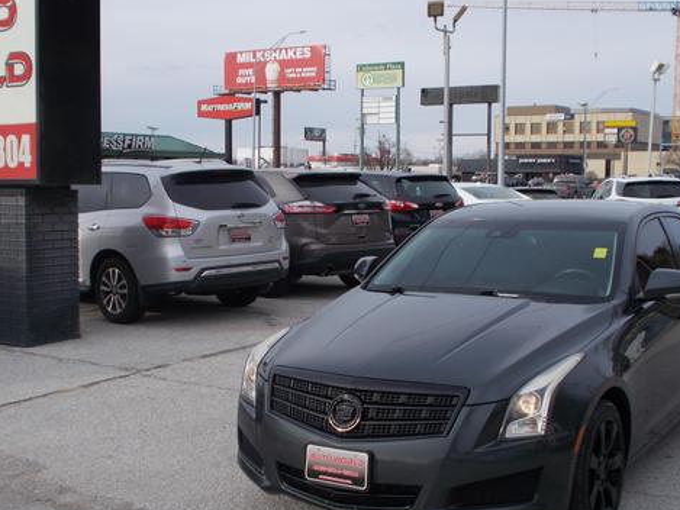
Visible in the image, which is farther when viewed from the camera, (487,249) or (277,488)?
(487,249)

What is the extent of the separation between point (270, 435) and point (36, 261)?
5.36 meters

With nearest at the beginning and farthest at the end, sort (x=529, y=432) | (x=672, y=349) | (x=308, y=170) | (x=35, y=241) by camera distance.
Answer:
(x=529, y=432) < (x=672, y=349) < (x=35, y=241) < (x=308, y=170)

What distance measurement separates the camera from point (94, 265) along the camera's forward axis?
10.5 meters

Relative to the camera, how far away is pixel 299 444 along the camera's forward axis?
13.6ft

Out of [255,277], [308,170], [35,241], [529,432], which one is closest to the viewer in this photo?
[529,432]

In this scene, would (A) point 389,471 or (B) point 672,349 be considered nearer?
(A) point 389,471

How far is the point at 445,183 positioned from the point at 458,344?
37.0ft

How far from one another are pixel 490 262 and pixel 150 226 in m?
5.22

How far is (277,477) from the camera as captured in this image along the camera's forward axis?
4.28 m

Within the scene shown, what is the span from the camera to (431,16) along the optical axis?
2991 cm

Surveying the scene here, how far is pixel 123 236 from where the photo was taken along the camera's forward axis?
10034mm

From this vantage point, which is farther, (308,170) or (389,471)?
(308,170)

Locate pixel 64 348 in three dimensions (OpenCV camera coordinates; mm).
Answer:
(-2668, 906, 8900)

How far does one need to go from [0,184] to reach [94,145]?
98 centimetres

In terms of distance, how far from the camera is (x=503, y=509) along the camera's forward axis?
3.89 m

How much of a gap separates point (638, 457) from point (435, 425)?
148cm

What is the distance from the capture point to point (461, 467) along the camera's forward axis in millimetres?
3841

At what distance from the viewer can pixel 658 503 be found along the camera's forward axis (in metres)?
4.78

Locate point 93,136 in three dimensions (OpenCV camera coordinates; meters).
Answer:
(-2.44, -1.17, 9.15)

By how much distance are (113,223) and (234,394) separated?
373 centimetres

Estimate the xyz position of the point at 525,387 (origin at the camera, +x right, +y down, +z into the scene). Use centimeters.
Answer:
(80, 57, 400)

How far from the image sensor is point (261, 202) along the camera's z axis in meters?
10.7
